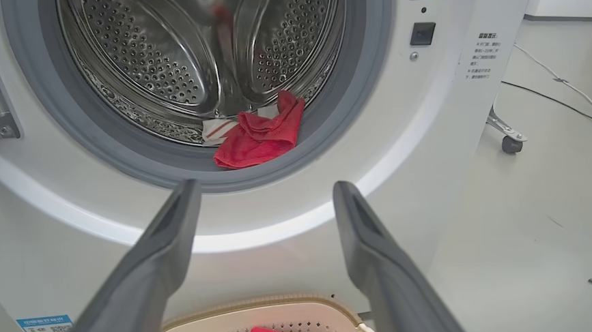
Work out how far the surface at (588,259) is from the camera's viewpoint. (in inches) approx. 25.4 in
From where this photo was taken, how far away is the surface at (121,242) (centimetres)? approx. 31.9 cm
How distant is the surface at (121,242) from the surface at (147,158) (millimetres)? approx. 91 mm
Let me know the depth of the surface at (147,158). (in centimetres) approx. 29.7 cm
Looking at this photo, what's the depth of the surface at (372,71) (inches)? approx. 11.4 in
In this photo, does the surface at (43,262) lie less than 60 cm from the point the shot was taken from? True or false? true
